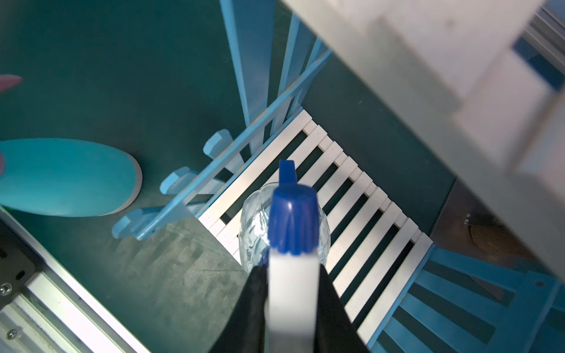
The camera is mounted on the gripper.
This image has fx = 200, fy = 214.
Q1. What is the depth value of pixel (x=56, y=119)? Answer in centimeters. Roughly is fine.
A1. 28

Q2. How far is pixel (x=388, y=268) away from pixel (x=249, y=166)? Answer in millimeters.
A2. 250

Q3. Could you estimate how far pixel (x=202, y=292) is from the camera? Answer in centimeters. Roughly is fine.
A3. 27

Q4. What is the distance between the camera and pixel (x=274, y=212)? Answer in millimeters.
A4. 67

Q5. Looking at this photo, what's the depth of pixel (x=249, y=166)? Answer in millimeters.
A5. 288

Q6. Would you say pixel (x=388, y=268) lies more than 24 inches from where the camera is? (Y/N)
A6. N

